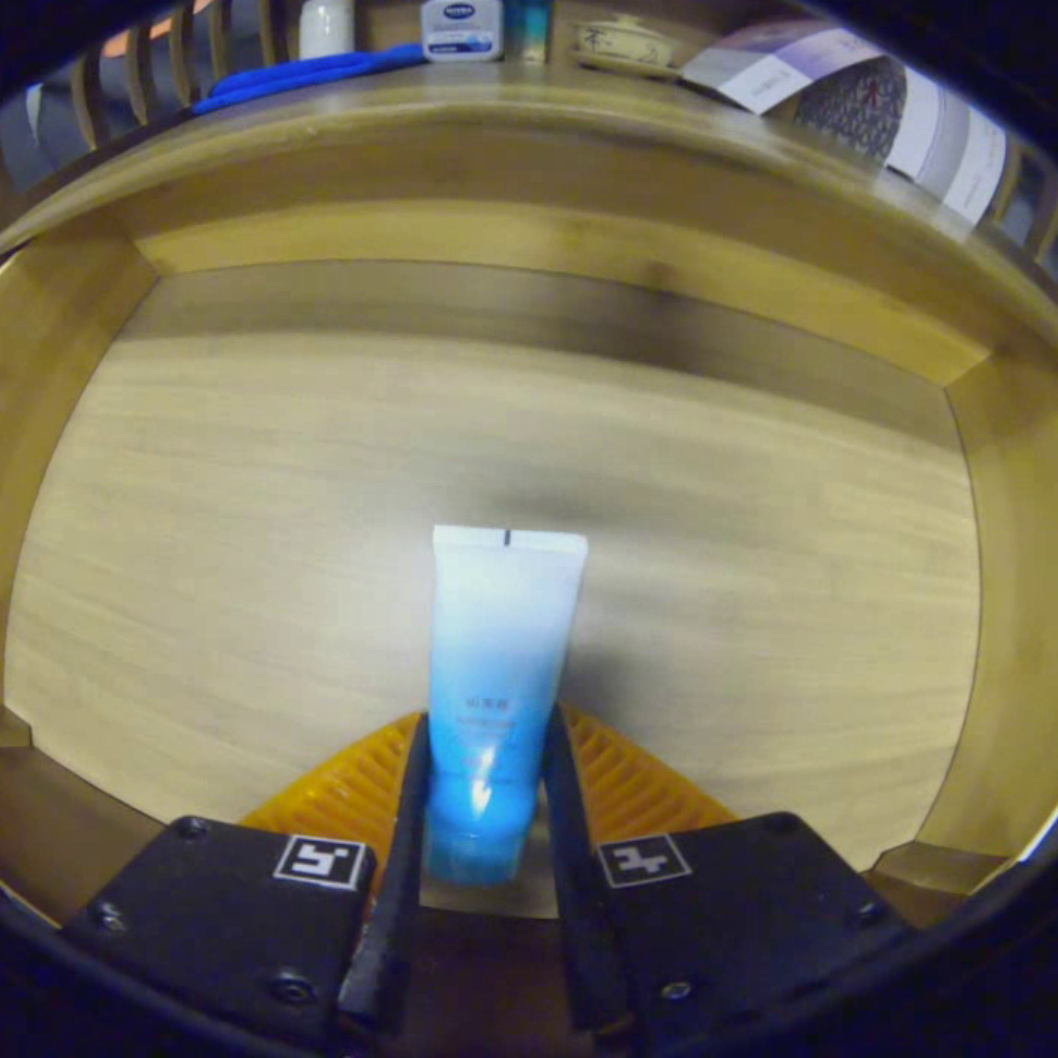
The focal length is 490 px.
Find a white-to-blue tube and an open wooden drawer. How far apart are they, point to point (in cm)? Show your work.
White-to-blue tube: pixel (498, 684), depth ≈ 12.0 cm
Open wooden drawer: pixel (483, 474), depth ≈ 17.9 cm
Gap in the image plane ≈ 7.0 cm
Depth gap = 17.9 − 12.0 = 5.9 cm
Straight-line distance = √(gap in the image plane² + depth gap²) = √(7.0² + 5.9²) = 9.2 cm
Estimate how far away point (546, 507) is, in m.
0.176
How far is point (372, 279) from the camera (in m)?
0.206
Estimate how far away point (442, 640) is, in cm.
12.2
